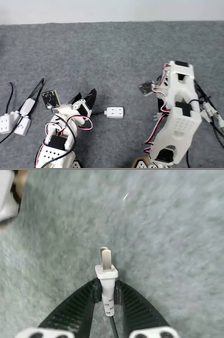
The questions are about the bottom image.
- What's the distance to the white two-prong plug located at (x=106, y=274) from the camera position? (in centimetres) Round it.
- 12 centimetres
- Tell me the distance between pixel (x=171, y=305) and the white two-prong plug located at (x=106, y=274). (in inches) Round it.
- 2 inches
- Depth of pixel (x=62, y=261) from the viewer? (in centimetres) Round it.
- 15 centimetres
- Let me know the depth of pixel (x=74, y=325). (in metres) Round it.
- 0.08 metres
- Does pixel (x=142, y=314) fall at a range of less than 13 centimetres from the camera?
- Yep
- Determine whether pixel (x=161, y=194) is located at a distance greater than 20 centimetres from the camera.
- Nope
